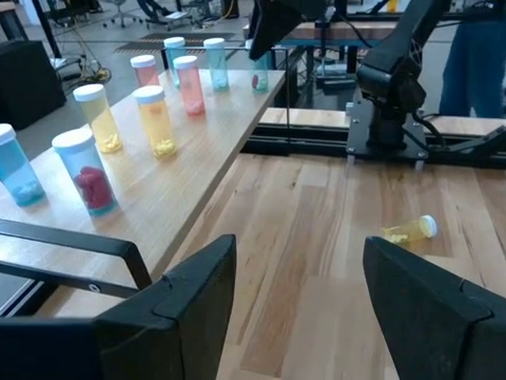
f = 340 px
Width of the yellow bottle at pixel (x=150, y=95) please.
From the image, the width of the yellow bottle at pixel (x=150, y=95) is estimated at 0.024 m.
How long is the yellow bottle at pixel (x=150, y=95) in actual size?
Measured along its longest side, the yellow bottle at pixel (x=150, y=95) is about 0.064 m.
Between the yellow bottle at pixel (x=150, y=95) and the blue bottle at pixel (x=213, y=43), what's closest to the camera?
In the comparison between the yellow bottle at pixel (x=150, y=95) and the blue bottle at pixel (x=213, y=43), the closer to the camera is the yellow bottle.
